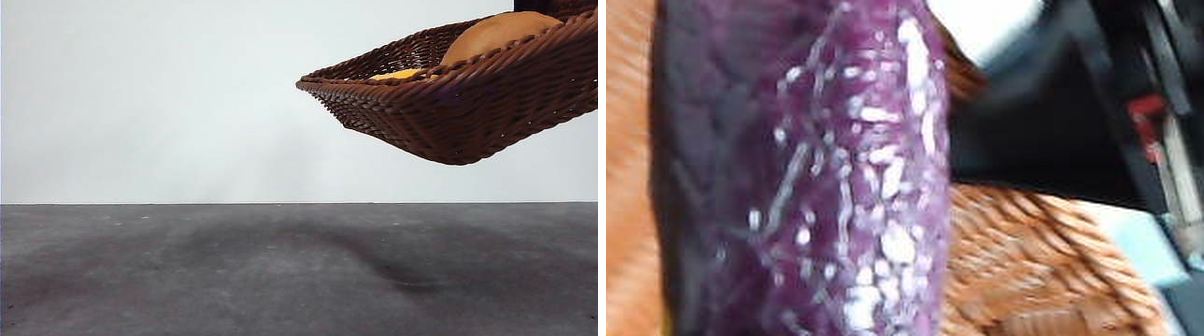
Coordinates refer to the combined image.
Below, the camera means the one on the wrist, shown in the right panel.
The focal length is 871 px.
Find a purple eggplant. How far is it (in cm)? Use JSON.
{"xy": [807, 279], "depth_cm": 9.6}
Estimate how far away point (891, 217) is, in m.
0.098
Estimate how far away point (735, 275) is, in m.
0.096
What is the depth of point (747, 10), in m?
0.092
